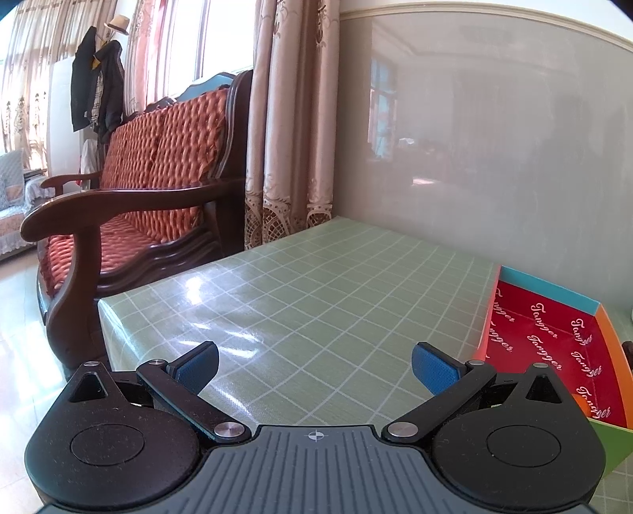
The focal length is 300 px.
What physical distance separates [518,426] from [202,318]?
29.1cm

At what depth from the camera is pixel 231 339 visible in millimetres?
264

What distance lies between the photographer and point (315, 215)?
693mm

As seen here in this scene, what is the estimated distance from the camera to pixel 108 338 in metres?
0.274

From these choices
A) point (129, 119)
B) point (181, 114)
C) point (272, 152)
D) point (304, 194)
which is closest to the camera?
point (272, 152)

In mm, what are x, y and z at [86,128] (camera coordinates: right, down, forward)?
(-1837, -1158, 1603)

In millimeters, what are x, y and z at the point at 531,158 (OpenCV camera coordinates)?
(408, -217, 419)

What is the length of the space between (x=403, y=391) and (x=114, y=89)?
7.392ft

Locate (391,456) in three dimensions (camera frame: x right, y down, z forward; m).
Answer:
(0.016, 0.038, 0.052)

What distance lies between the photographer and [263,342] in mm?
266

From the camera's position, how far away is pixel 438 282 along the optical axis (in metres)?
0.404

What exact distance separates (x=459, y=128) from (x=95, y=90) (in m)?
2.183

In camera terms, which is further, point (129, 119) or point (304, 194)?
point (129, 119)

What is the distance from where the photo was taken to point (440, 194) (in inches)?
22.22

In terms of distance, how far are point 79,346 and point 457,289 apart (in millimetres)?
763

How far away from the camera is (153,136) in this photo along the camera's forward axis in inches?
38.83

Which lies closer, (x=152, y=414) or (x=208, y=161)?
(x=152, y=414)

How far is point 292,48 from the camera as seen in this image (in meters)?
0.512

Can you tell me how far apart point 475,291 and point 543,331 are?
12.1cm

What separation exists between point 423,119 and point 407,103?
5.2 centimetres

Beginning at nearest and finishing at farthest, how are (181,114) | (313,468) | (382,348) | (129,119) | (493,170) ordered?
1. (313,468)
2. (382,348)
3. (493,170)
4. (181,114)
5. (129,119)

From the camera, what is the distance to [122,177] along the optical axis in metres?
1.204

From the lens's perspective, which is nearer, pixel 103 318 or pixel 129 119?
pixel 103 318
